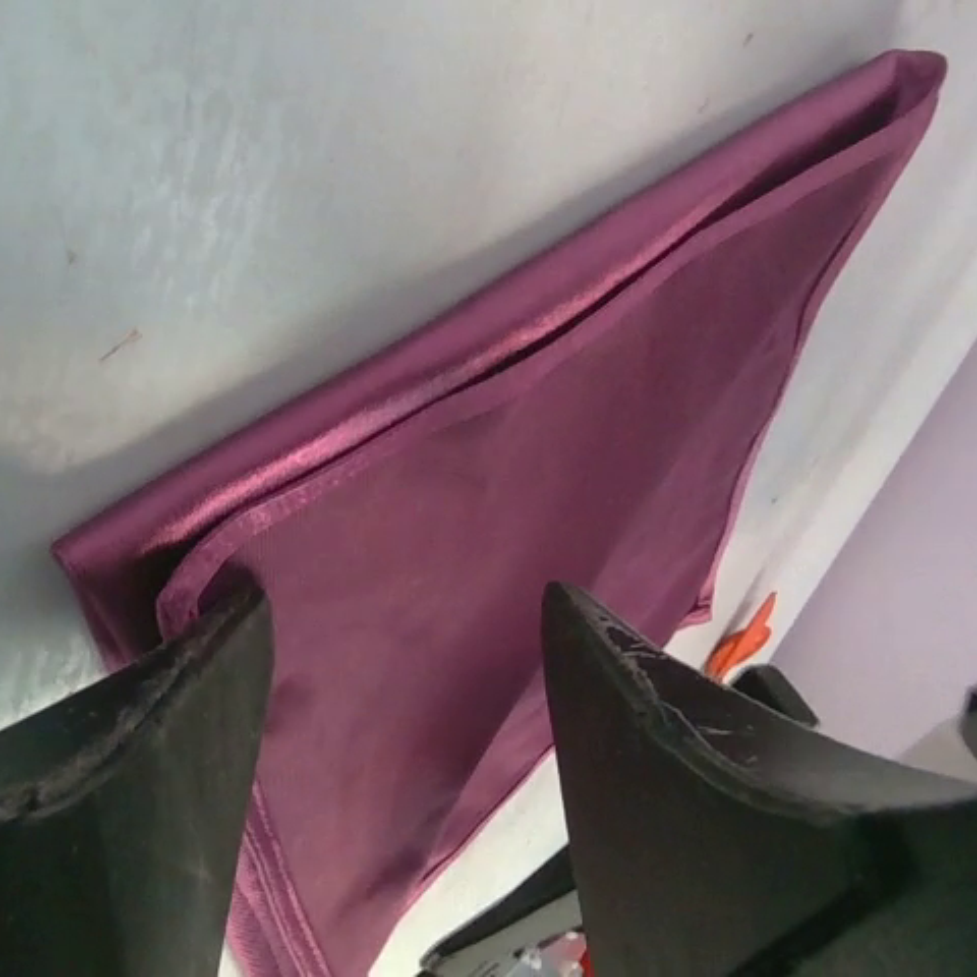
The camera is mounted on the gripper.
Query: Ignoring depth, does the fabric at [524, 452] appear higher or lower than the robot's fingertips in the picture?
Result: Higher
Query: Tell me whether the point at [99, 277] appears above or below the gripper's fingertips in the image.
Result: Above
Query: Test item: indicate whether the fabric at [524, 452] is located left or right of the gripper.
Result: Right
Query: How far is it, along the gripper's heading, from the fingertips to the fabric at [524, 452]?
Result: 4.0 centimeters
